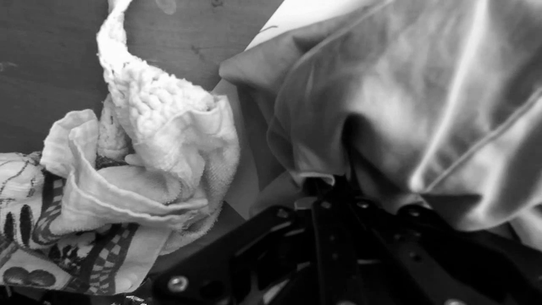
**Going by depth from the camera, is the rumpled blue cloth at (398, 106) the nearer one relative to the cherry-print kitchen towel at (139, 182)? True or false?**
true

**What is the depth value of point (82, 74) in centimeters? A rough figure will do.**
25 cm

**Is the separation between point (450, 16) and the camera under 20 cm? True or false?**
true

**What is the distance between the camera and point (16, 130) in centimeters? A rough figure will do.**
30 cm

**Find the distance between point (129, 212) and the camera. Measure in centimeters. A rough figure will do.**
19 cm

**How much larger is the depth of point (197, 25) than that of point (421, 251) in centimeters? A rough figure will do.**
12 cm

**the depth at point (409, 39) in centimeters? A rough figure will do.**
12 cm

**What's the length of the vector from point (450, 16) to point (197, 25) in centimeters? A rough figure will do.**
16 cm

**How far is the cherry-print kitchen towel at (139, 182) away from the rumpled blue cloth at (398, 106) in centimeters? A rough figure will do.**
16 cm

